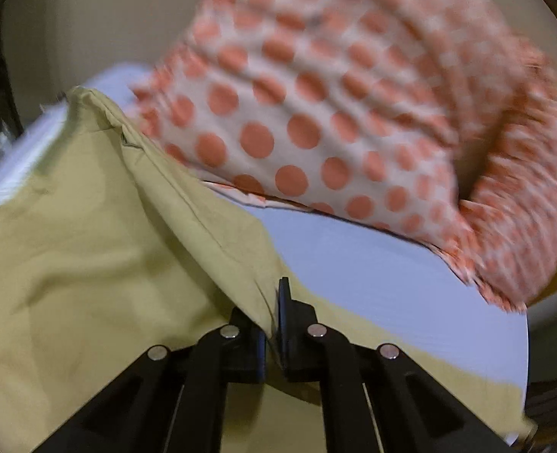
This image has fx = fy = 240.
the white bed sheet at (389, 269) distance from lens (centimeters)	20.6
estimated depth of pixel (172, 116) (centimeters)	16.4
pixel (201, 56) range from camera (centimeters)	15.4
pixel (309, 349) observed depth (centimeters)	6.9
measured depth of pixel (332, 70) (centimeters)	16.1
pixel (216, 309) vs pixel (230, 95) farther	pixel (230, 95)
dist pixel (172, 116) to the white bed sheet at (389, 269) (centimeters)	23.8
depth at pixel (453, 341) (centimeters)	18.9
